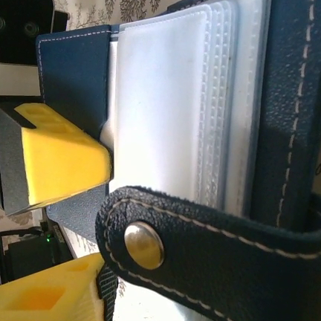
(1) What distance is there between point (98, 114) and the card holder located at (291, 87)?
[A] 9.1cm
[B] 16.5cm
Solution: A
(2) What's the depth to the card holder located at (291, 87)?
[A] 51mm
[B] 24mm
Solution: A
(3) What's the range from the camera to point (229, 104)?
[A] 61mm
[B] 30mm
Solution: A
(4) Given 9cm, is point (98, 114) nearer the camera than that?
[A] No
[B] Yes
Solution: A
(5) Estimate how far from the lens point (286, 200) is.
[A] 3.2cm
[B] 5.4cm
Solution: B
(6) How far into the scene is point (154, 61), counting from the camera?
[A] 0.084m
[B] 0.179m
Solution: A
